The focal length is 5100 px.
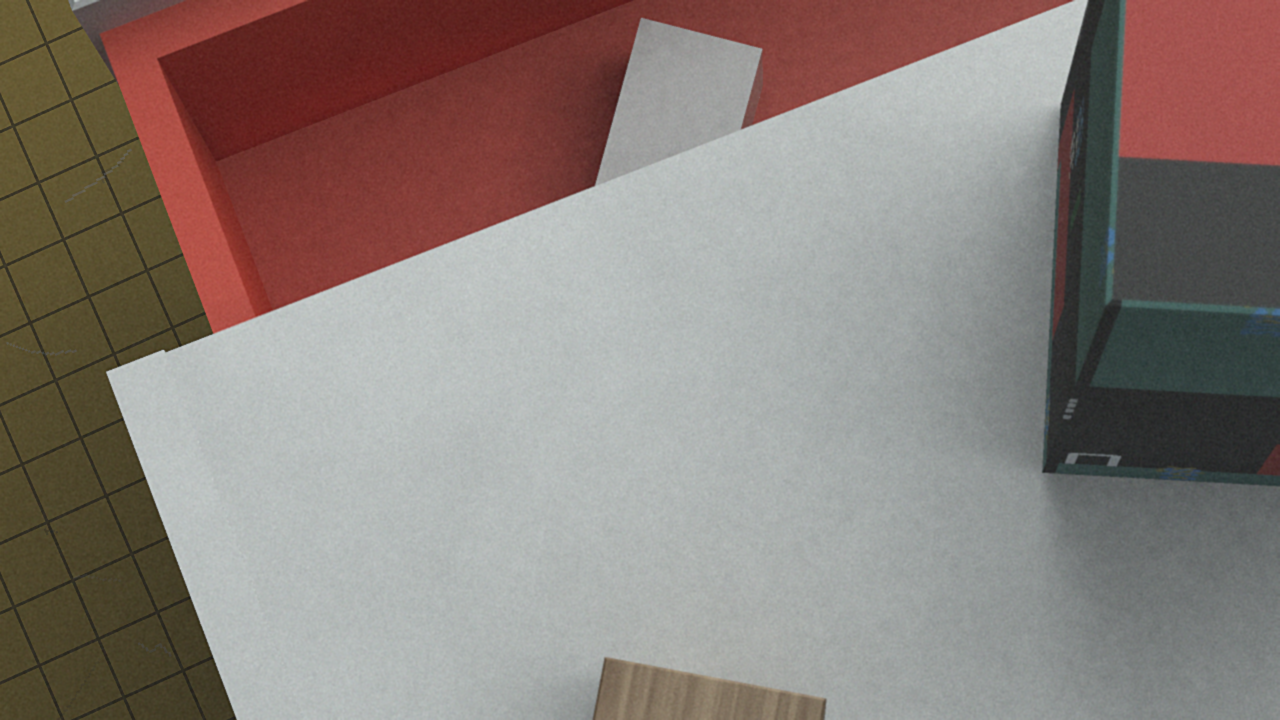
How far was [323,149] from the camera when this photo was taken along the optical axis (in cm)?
100.6

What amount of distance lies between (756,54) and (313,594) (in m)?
0.168

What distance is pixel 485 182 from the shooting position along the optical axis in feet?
3.294

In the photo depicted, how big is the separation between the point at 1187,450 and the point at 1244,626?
1.83 inches

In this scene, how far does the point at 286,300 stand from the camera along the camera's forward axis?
39.43 inches

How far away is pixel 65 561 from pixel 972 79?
1.954 feet

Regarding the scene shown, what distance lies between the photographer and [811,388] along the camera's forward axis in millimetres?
863

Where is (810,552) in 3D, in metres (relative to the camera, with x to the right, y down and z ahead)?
(0.029, 0.032, 0.859)

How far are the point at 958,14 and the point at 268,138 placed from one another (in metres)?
0.138

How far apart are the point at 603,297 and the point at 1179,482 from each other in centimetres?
10.2

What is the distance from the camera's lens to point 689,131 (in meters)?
0.971

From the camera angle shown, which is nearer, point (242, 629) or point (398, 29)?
point (242, 629)

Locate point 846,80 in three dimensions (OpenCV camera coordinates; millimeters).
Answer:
(41, -55, 1005)

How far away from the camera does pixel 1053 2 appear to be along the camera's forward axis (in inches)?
39.62

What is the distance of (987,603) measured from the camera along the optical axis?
85.7 centimetres

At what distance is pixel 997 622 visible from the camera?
85.6cm

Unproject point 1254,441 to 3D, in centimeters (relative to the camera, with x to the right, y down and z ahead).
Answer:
(9.7, 1.3, 80.7)

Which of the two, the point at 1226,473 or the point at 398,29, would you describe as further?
the point at 398,29

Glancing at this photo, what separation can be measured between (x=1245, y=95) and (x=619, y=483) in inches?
7.80

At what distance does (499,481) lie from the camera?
862 mm
